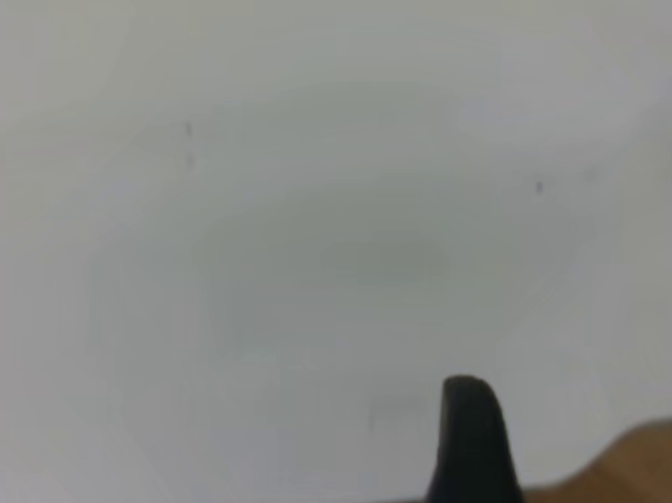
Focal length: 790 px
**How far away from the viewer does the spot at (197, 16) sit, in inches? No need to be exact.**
20

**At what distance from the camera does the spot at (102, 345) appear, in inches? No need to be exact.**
17

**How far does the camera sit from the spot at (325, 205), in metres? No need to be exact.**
0.46

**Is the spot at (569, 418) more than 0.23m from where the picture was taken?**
Yes

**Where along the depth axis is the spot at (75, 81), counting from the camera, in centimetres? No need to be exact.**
50

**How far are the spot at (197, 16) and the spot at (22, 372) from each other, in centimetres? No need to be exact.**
24

